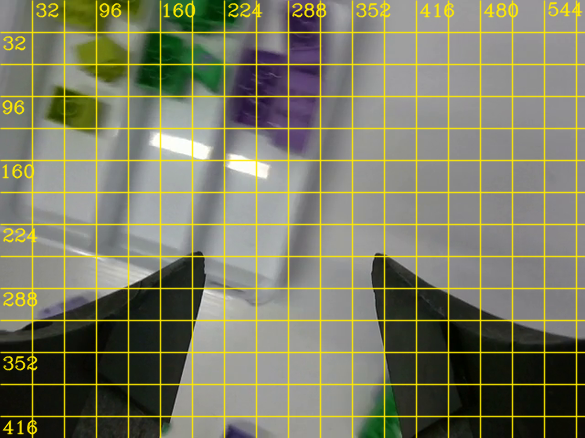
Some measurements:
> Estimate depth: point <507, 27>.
Looks like 0.295 m.
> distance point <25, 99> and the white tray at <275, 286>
Around 0.270 m, point to point.
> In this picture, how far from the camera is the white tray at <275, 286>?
Approximately 0.315 m.
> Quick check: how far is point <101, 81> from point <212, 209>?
approx 0.150 m
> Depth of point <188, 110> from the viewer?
I'd estimate 0.311 m.
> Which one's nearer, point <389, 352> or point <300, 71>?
Point <389, 352> is in front.
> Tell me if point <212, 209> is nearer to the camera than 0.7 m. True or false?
true
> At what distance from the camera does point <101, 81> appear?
About 0.314 m.
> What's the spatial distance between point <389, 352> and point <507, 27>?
roughly 0.304 m
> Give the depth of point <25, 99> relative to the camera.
I'd say 0.306 m.
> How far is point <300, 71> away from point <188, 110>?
Looks like 0.104 m.
